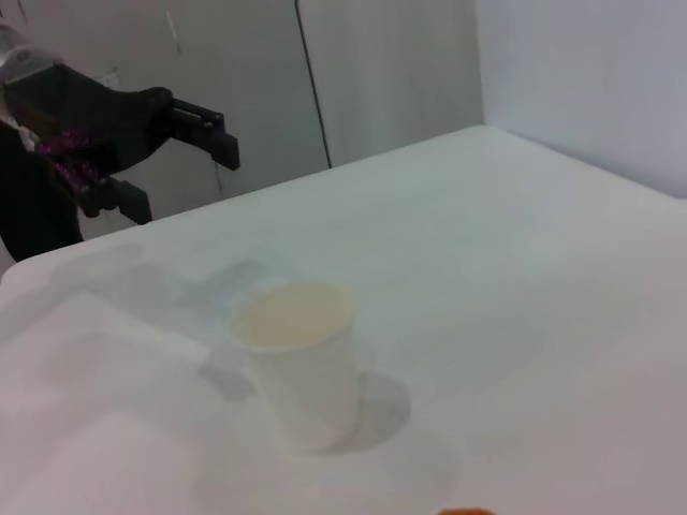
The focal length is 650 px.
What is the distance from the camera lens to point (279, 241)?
0.650 metres

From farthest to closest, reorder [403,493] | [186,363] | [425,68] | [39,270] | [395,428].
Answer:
[425,68], [39,270], [186,363], [395,428], [403,493]

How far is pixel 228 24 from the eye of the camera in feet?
5.667

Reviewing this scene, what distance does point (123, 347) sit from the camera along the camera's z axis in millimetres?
521

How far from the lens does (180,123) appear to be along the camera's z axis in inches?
16.99

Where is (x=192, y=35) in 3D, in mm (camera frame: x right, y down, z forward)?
(-416, -589, 1724)

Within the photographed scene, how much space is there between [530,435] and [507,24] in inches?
21.22

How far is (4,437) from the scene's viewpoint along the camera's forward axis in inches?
17.48

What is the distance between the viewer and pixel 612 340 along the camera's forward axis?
0.435 meters

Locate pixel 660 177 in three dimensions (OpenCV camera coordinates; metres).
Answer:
(0.290, -0.077, 0.614)

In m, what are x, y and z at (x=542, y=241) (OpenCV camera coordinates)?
(0.167, -0.015, 0.567)

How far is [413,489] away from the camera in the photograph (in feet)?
1.150

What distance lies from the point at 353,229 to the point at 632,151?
28.1 centimetres

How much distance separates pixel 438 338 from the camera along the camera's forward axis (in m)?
0.466

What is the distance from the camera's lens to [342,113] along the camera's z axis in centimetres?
178.0

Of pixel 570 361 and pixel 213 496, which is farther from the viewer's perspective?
pixel 570 361

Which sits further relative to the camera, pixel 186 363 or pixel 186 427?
pixel 186 363

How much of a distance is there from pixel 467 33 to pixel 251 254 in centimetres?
80.5

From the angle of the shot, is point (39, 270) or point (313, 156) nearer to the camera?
point (39, 270)

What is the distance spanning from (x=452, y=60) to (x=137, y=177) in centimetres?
101.7

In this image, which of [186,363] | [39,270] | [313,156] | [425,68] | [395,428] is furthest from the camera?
[313,156]

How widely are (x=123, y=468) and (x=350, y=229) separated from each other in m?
0.326

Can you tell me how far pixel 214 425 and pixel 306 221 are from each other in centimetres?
30.3
